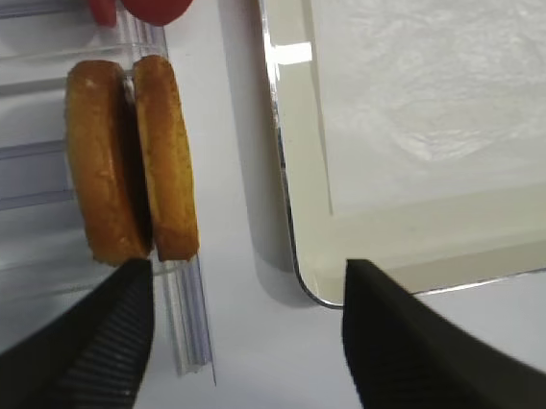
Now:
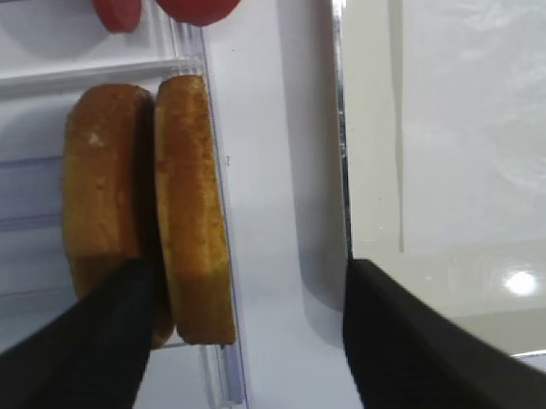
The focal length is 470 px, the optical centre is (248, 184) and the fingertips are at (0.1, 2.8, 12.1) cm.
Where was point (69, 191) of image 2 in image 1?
[72, 117]
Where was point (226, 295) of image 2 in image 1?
[190, 198]
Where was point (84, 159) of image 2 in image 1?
[83, 95]
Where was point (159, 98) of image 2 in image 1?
[134, 67]
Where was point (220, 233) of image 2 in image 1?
[184, 141]
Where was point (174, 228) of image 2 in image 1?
[151, 139]
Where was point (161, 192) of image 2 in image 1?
[140, 115]
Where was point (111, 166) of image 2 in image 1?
[104, 100]
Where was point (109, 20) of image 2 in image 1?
[96, 10]
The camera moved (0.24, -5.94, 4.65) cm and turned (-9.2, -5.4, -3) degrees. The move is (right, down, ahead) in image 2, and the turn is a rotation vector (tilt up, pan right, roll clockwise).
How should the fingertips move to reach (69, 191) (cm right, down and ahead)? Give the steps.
Same point in image 1: (72, 117)
Lens distortion: small
Corrected for the turn = (72, 117) rotated by (9.2, 5.4, 3) degrees = (121, 33)
Parallax in y = 33 − 191 = -158 px
Pixels from centre = 33 − 184 = -151 px
Depth = (focal length × move down − pixels from centre × move ahead) ÷ parallax = (470 × (-5.94) − (-151) × 4.65) ÷ (-158) = (-2791.8 − (-702.15)) ÷ (-158) = -2089.65 ÷ (-158) = 13.2 cm
Right of the camera = (x − centre x) × depth ÷ focal length = (69 − 248) × 13.2 ÷ 470 = -5.0 cm
Down from the camera = (y − centre y) × depth ÷ focal length = (191 − 184) × 13.2 ÷ 470 = 0.2 cm
Offset = (right, down, depth) − fingertips = (-5.0, 0.2, 13.2) − (0.1, 2.8, 12.1) = (-5.1, -2.6, 1.1) cm
Between the fingers? no
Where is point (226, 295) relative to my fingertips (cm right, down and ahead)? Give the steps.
Same point in image 1: (190, 198)
Lens distortion: small
Corrected for the turn = (190, 198) rotated by (9.2, 5.4, 3) degrees = (236, 120)
Parallax in y = 120 − 295 = -175 px
Pixels from centre = 120 − 184 = -64 px
Depth = (focal length × move down − pixels from centre × move ahead) ÷ parallax = (470 × (-5.94) − (-64) × 4.65) ÷ (-175) = (-2791.8 − (-297.6)) ÷ (-175) = -2494.2 ÷ (-175) = 14.3 cm
Right of the camera = (x − centre x) × depth ÷ focal length = (226 − 248) × 14.3 ÷ 470 = -0.7 cm
Down from the camera = (y − centre y) × depth ÷ focal length = (295 − 184) × 14.3 ÷ 470 = 3.4 cm
Offset = (right, down, depth) − fingertips = (-0.7, 3.4, 14.3) − (0.1, 2.8, 12.1) = (-0.8, 0.6, 2.2) cm
Between the fingers? no
